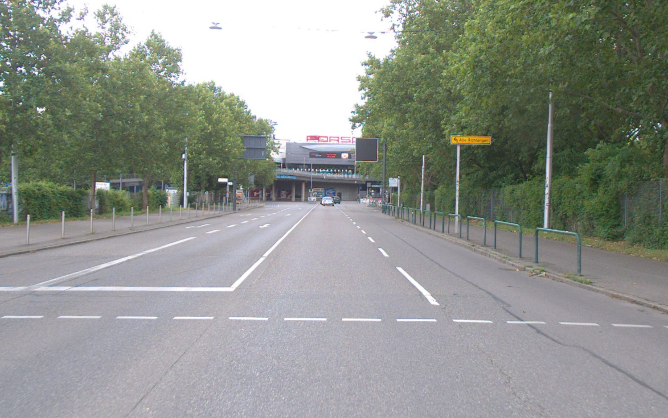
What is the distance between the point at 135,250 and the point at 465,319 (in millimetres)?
13260

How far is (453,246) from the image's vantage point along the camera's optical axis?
80.5ft

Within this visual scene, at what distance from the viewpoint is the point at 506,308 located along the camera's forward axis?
10338 mm

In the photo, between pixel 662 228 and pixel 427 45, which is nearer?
pixel 662 228

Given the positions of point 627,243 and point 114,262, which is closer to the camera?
point 114,262

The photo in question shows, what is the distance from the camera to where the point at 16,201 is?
29424mm

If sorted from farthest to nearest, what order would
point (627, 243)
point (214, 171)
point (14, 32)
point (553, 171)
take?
point (214, 171), point (553, 171), point (14, 32), point (627, 243)

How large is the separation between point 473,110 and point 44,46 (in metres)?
18.7

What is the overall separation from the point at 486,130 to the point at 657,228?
18.8 meters

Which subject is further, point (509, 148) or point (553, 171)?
point (509, 148)

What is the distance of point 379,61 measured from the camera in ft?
161

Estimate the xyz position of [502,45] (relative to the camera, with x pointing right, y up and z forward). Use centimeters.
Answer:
(650, 601, 2756)

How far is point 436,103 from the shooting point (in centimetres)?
4465

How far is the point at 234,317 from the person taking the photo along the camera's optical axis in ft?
30.7

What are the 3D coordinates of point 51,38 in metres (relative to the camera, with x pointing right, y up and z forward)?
(-10.23, 5.89, 26.32)

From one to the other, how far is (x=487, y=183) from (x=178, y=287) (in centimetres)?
3728

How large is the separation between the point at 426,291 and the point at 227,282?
360cm

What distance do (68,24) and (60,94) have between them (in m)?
2.54

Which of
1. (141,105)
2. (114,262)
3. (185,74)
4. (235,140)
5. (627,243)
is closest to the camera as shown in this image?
(114,262)

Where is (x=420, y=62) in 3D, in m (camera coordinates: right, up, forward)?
(5.09, 8.17, 41.86)

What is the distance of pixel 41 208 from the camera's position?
1346 inches

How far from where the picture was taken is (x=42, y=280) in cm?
1311

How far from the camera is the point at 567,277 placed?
14.5 metres
